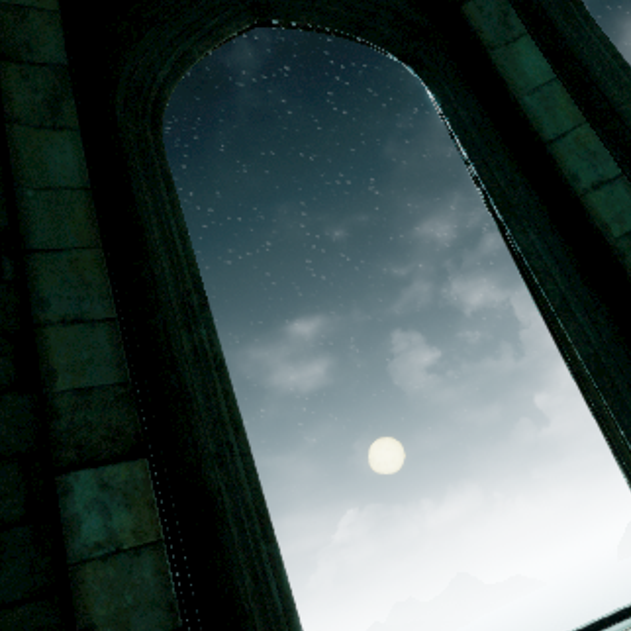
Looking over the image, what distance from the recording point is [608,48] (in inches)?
176

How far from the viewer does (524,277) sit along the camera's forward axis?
650cm

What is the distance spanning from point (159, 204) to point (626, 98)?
133 inches

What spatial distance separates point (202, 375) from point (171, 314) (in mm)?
421

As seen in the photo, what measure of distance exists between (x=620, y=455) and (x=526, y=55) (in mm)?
4109

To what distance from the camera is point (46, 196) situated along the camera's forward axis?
3.78 metres

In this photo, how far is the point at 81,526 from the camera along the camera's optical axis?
290cm

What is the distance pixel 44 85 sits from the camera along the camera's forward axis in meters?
4.14

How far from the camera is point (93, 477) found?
3024 millimetres

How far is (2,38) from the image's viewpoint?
4.16m

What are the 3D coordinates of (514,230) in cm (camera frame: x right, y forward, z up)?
(144, 429, 61)

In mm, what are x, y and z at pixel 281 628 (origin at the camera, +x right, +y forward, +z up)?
(-136, 3174, -1537)

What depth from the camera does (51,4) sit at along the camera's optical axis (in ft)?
14.3

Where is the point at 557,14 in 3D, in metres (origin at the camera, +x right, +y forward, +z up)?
(1.91, 4.63, 2.36)

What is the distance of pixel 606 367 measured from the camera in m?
3.70
